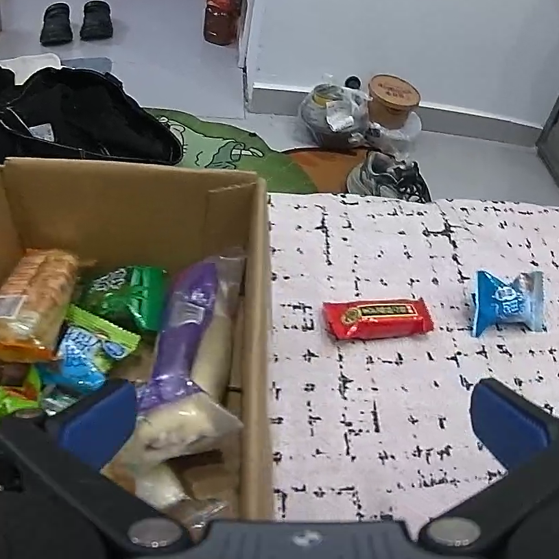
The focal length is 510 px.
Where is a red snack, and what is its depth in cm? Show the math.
Position in the image: (378, 319)
Endpoints: (324, 323), (431, 316)
Size in pixels = sqrt((431 - 324)**2 + (323 - 316)**2) = 107 px
True size ~ 7.2 cm
Distance = focal length * true size / size in pixels = 510 * 7.2 / 107 = 34.3 cm
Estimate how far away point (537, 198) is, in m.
1.337
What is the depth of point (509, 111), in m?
1.443
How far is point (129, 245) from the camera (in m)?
0.288
